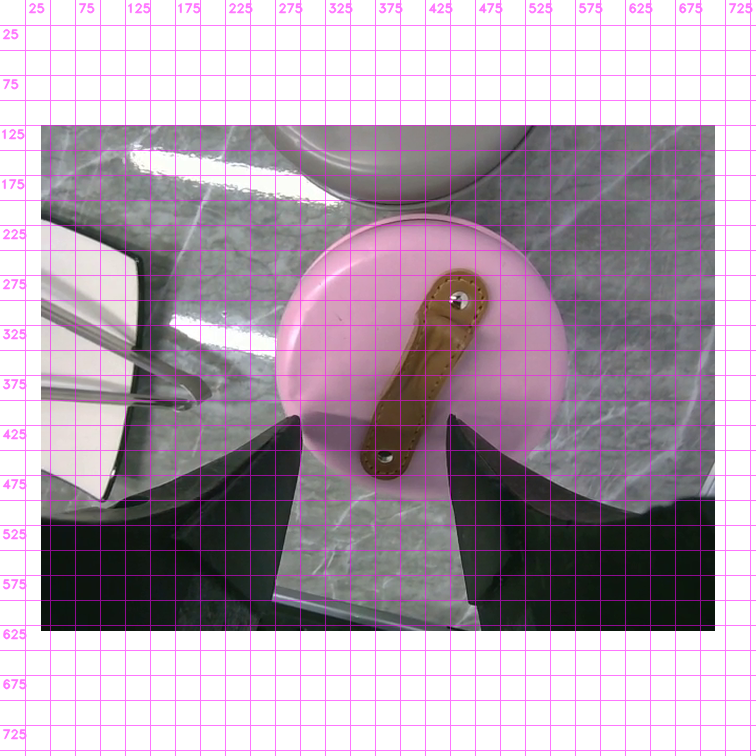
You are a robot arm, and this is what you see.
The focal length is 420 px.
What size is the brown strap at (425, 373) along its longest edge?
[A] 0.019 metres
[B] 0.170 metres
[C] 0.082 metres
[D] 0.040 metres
C
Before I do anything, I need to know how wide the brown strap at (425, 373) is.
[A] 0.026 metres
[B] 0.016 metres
B
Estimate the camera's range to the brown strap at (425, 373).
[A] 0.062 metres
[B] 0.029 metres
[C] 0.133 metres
C
